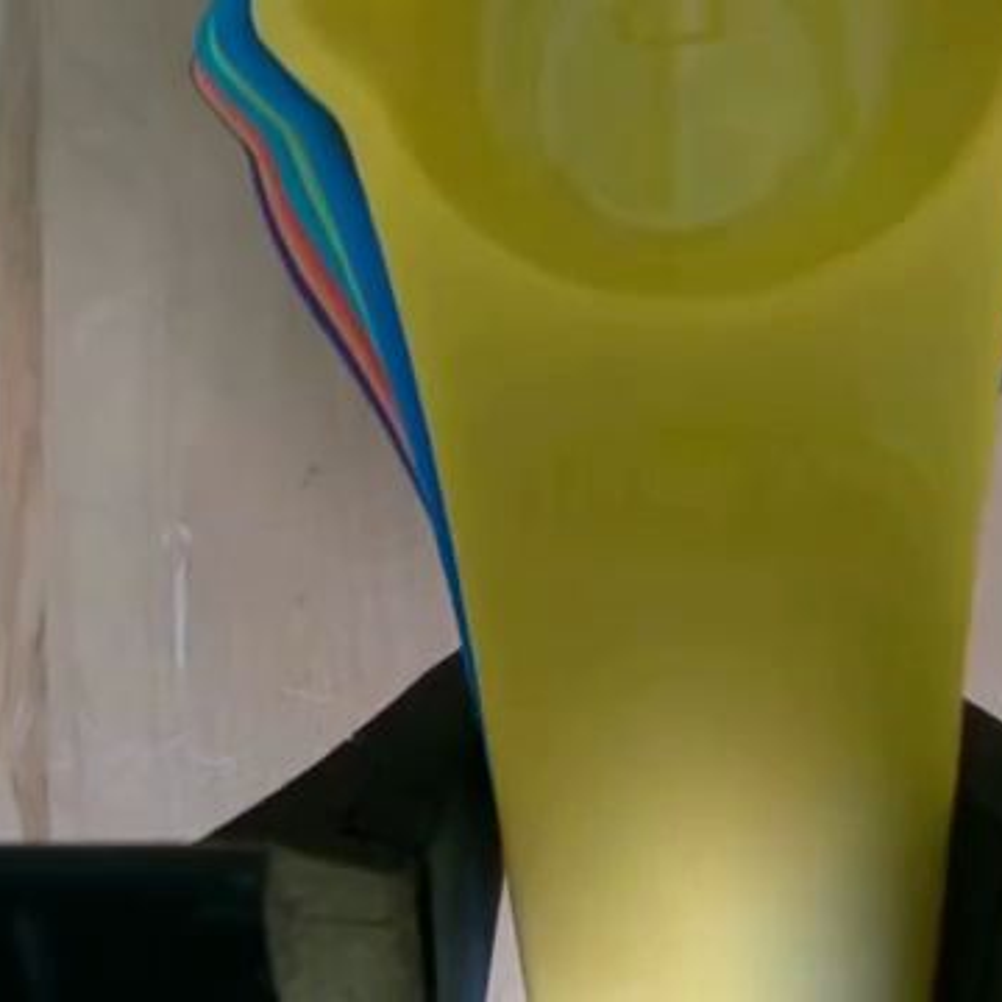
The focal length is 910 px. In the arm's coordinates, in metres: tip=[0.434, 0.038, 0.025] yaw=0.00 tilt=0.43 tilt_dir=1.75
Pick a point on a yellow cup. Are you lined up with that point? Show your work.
Yellow cup: at (730, 418)
Where the gripper would land: (638, 660)
Error right in the picture ≈ 0.006 m
Error up in the picture ≈ 0.022 m
Picture right, in the arm's axes = (cos(yaw), sin(yaw)) = (cos(0.00), sin(0.00)) = (1.000, 0.000)
Picture up, in the arm's axes = (-sin(yaw), cos(yaw)) = (0.000, 1.000)
Move = error right × picture right + error up × picture up = 0.006 × (1.000, 0.000) + 0.022 × (0.000, 1.000) = (0.006, 0.022) m
New position = tip + move = (0.434, 0.038) + (0.006, 0.022) = (0.440, 0.060) m
Length of the move = √(0.006² + 0.022²) = 0.023 m
Lined up (within 0.02 m)? 0.023 ≥ 0.02, so no
